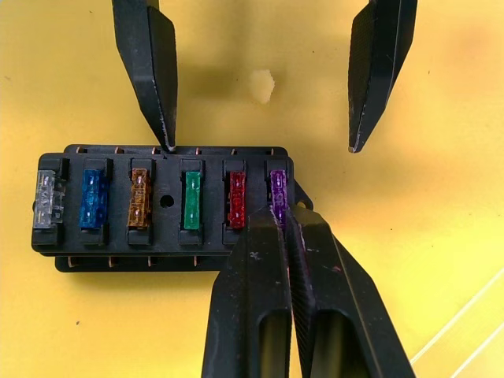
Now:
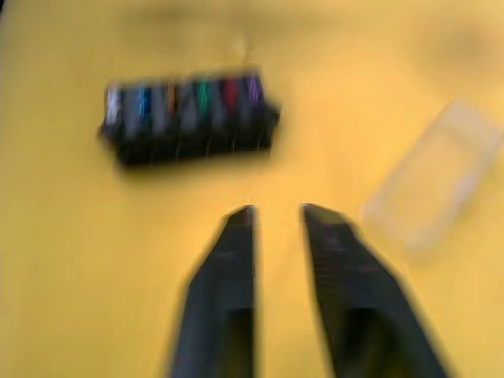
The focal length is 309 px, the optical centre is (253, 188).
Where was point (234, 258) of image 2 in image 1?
on the gripper
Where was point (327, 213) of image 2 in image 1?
on the gripper
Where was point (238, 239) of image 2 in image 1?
on the gripper
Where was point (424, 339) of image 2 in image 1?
on the gripper
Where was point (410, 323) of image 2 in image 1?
on the gripper
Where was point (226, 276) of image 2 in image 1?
on the gripper
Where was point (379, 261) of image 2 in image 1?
on the gripper
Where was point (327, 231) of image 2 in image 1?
on the gripper
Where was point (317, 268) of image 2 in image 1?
on the gripper
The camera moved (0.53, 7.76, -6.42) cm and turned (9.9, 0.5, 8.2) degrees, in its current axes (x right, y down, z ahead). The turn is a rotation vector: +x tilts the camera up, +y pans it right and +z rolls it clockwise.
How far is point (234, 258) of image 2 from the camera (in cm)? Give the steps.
Match in image 1: it moves with the camera, so can't triangulate
Depth ~ 7.0 cm
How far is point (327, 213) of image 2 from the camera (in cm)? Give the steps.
Match in image 1: it moves with the camera, so can't triangulate
Depth ~ 8.5 cm
